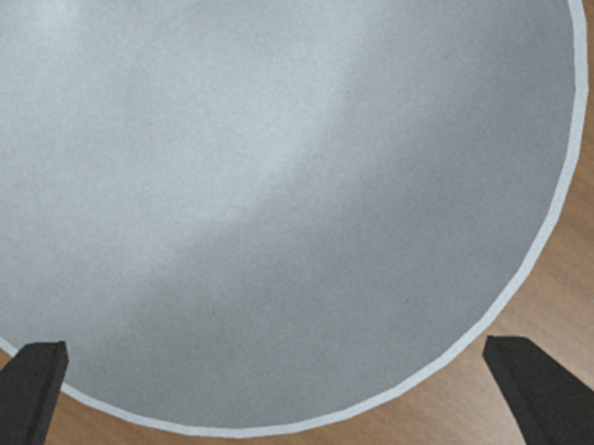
Depth reading at the bowl @ [233, 130]?
1. 26 inches
2. 9 inches
3. 5 inches
4. 15 inches
2
whats closer to the camera the spot at [511, 82] or the spot at [217, 295]
1. the spot at [217, 295]
2. the spot at [511, 82]
2
What depth does the camera see the spot at [131, 253] at?
1. 9 inches
2. 15 inches
3. 25 inches
1
How far off is the spot at [310, 193] from whoever took this picture?
1. 9 inches
2. 2 inches
3. 4 inches
1
How far into the scene is the spot at [313, 383], counting from the camera?
1. 4 inches
2. 8 inches
2
What's the depth to the spot at [21, 21]?
1. 8 inches
2. 4 inches
1
Need depth of the spot at [461, 68] from the camera.
1. 8 inches
2. 16 inches
1
